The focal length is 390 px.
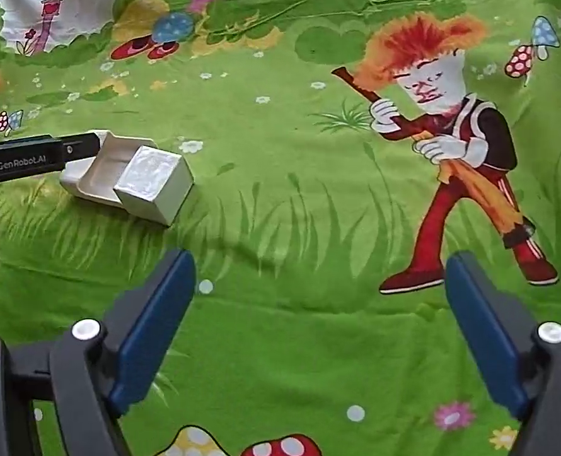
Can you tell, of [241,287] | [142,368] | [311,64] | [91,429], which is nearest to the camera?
[91,429]

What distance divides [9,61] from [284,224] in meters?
0.469

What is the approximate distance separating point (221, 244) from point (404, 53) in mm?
233

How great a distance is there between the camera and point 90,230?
29.5 cm

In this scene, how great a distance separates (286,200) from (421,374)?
148 mm

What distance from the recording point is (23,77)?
16.46 inches

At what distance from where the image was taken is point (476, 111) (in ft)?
0.897

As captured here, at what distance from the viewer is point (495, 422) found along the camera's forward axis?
177 millimetres

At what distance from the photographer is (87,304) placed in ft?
0.865

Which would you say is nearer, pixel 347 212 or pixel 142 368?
pixel 142 368

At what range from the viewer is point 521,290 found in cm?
20.6

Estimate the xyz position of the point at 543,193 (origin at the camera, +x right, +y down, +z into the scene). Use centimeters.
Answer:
(18.3, -1.6, 22.7)

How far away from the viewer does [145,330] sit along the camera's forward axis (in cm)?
8.6

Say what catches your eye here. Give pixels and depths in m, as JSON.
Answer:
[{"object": "white box", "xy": [94, 177], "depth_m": 0.306}]

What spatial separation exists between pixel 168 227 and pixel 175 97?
146mm

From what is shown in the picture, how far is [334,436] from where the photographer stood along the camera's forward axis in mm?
197

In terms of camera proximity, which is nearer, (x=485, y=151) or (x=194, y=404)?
(x=194, y=404)

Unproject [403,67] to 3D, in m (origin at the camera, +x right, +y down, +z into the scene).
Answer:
(0.109, -0.141, 0.311)
